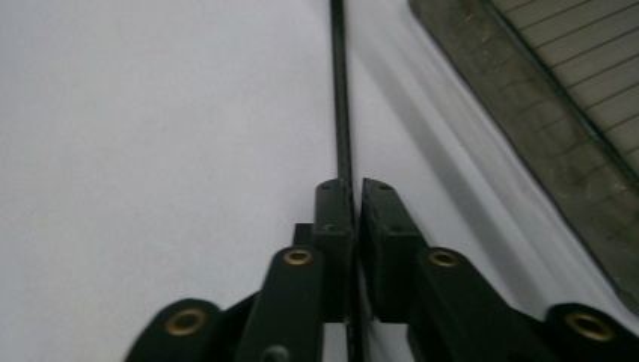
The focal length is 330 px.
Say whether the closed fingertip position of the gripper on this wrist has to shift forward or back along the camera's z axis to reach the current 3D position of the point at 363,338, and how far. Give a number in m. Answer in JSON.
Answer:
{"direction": "back", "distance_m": 0.027}

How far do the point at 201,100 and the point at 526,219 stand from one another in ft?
0.423

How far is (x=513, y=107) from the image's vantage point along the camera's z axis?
0.110 m

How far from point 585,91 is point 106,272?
0.615 feet

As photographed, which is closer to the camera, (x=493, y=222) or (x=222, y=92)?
(x=493, y=222)

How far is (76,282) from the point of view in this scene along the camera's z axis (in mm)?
110

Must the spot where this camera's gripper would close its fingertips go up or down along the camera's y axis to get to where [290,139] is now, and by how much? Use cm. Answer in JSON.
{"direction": "up", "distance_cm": 2.4}

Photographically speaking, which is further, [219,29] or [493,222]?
[219,29]

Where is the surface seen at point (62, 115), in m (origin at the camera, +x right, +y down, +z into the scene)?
(-0.104, -0.027, 0.132)

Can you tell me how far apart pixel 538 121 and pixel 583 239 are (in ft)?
0.136

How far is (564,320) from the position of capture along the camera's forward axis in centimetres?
5.5

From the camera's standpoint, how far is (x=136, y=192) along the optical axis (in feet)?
0.394

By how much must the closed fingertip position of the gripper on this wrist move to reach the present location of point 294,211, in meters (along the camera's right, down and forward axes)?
(-0.017, 0.002, 0.003)

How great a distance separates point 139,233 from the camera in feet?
0.377

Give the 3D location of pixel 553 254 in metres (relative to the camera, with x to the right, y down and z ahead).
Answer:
(0.078, 0.024, 0.107)

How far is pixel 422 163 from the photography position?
119mm

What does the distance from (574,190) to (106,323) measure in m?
0.155

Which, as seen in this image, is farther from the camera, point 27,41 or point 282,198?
point 27,41

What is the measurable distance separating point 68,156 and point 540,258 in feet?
0.573

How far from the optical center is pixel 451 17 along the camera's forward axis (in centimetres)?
11.8

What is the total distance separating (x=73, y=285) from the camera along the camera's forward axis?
11.0 centimetres

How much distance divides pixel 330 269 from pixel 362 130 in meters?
0.065

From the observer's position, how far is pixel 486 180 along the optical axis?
116mm

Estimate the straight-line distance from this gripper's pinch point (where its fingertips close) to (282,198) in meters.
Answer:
0.023

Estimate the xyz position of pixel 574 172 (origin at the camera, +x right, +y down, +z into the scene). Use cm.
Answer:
(7.7, -0.3, 9.8)
